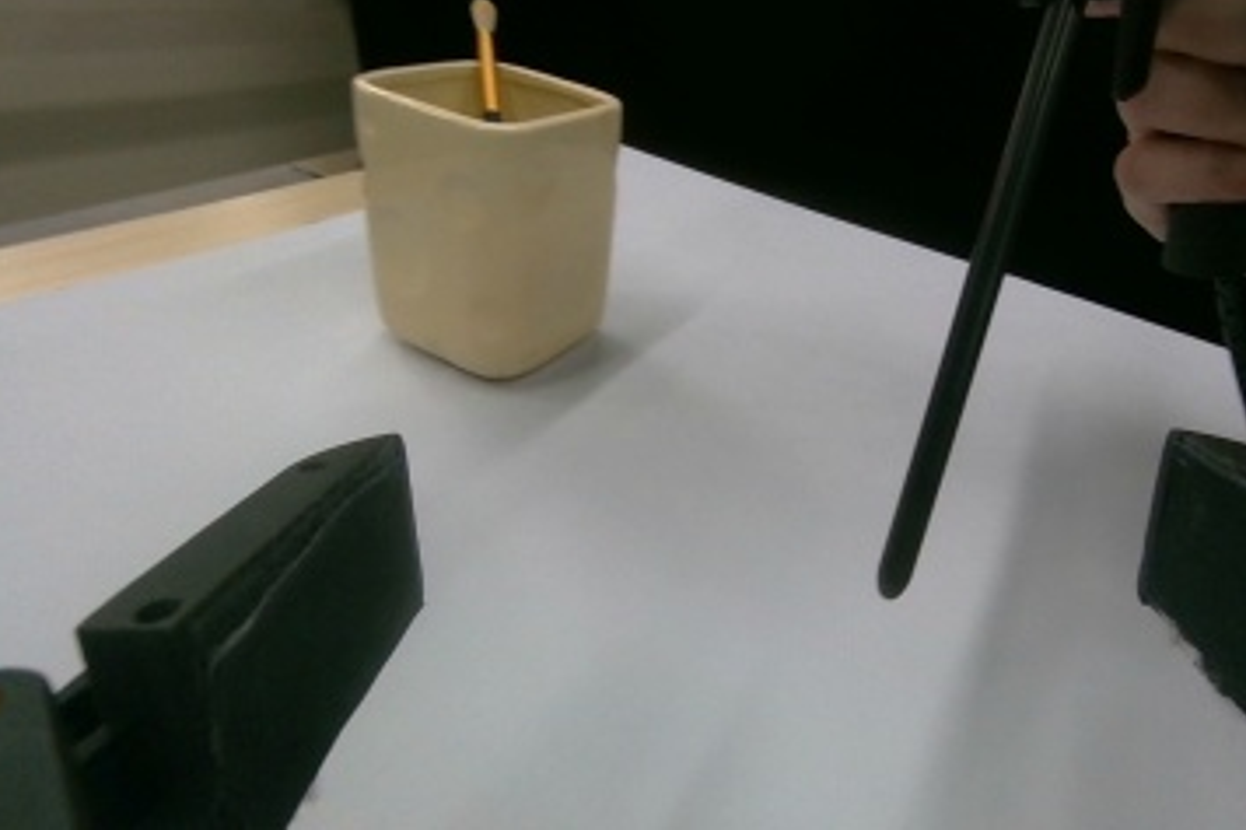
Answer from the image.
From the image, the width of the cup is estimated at 95 mm.
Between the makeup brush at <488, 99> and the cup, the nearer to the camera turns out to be the cup.
